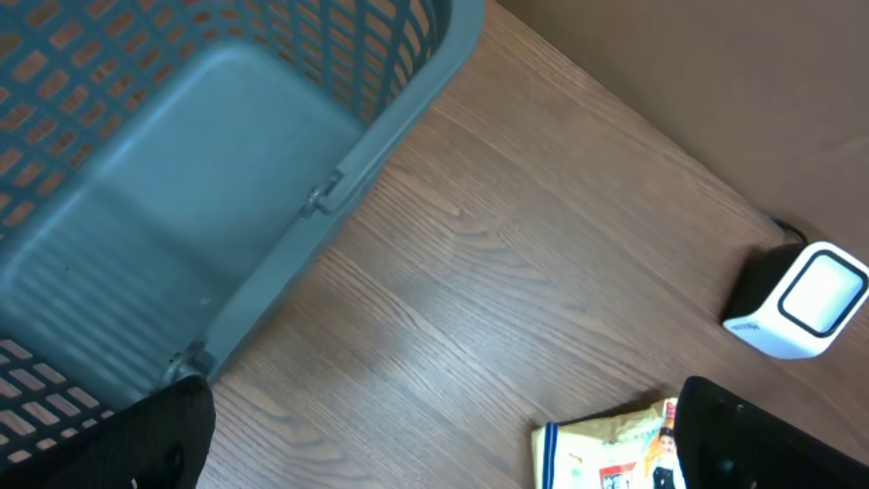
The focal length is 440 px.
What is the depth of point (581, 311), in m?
0.51
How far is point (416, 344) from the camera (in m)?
0.48
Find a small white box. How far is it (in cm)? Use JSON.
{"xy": [801, 294], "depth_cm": 47.6}
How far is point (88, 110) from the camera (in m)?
0.39
